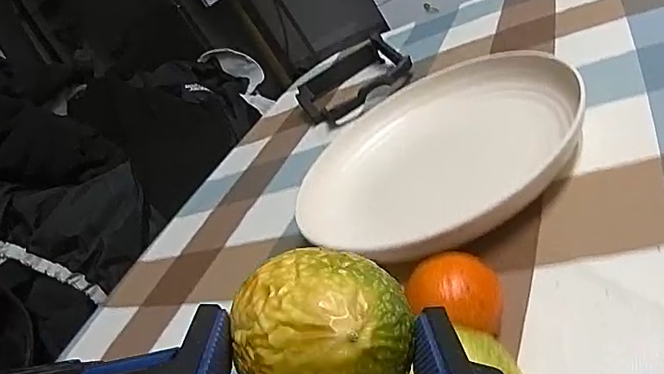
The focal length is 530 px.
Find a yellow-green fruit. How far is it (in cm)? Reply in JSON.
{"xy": [318, 322], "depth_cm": 10.5}
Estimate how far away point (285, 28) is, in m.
2.451
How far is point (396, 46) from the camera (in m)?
0.620
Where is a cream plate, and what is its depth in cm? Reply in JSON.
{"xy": [447, 159], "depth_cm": 33.8}
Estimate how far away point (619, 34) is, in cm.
34.5
